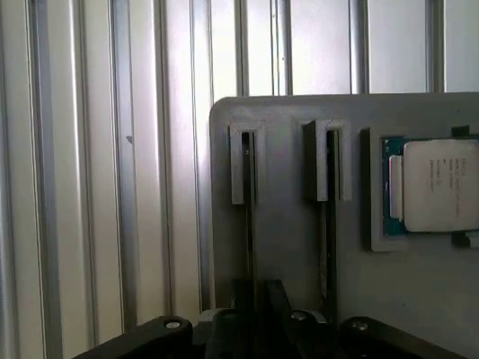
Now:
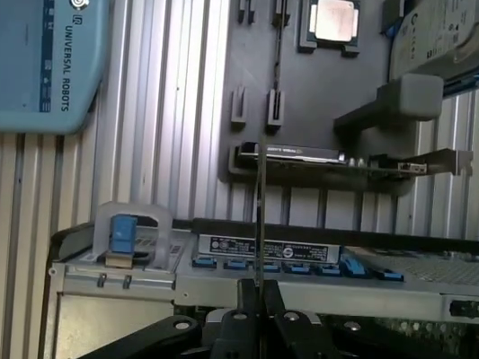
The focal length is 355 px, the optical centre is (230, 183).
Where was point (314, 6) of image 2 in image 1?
[394, 161]
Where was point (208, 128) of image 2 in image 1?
out of view
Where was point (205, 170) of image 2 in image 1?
out of view
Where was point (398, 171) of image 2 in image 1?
out of view
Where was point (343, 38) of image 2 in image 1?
[465, 223]
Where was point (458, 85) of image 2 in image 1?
out of view
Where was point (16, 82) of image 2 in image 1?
out of view
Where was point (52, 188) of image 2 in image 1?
out of view
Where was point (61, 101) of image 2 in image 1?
out of view
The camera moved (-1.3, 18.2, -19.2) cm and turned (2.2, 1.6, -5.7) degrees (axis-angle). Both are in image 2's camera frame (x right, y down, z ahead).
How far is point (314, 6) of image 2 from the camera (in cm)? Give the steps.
Match in image 1: (394, 161)
Lens distortion: small
Without the rotation = (394, 161) rotated by (-2.2, -1.6, 5.7) degrees = (383, 191)
Parallax in y = 191 − 6 = 185 px
Pixels from centre = 191 − 183 = 8 px
Depth = (focal length × move down − pixels from centre × move ahead) ÷ parallax = (355 × 18.2 − 8 × (-19.2)) ÷ 185 = (6461 − (-153.6)) ÷ 185 = 6614.6 ÷ 185 = 35.8 cm
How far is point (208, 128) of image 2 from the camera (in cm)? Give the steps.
Match in image 1: out of view, so can't triangulate
Depth by eye ≈ 37.2 cm
